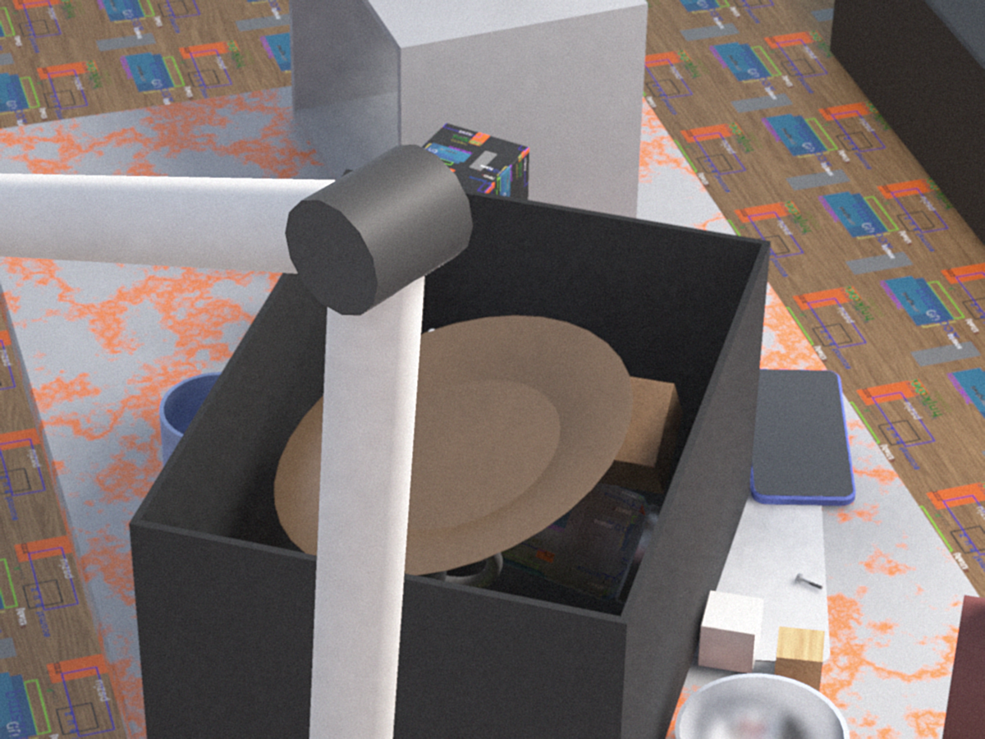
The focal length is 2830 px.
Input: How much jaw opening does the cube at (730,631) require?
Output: 0.04 meters
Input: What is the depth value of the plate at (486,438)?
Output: 1.79 meters
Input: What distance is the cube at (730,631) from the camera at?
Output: 1.86 meters
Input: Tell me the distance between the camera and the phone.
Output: 2.07 meters
